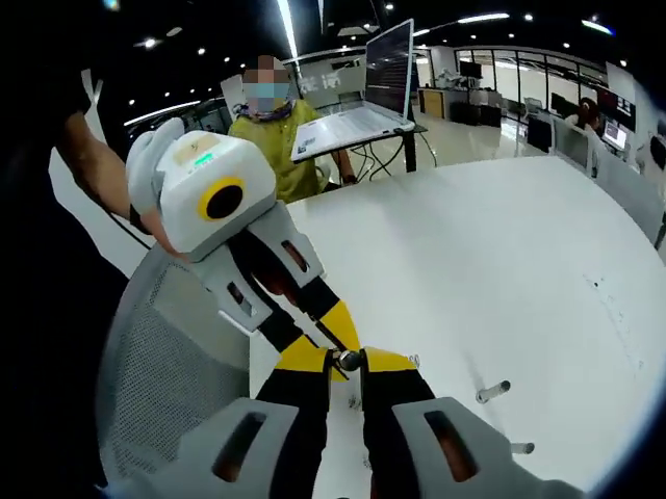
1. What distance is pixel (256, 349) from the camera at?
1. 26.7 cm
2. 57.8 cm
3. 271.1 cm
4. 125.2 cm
1
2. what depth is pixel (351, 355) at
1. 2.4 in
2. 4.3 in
2
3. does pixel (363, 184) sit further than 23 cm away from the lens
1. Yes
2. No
1
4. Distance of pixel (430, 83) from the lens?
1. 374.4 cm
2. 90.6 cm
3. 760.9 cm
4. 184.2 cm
1
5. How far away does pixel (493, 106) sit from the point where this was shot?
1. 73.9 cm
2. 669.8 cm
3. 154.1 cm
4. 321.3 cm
4
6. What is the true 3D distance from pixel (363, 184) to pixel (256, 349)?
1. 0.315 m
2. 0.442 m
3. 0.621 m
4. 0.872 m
2
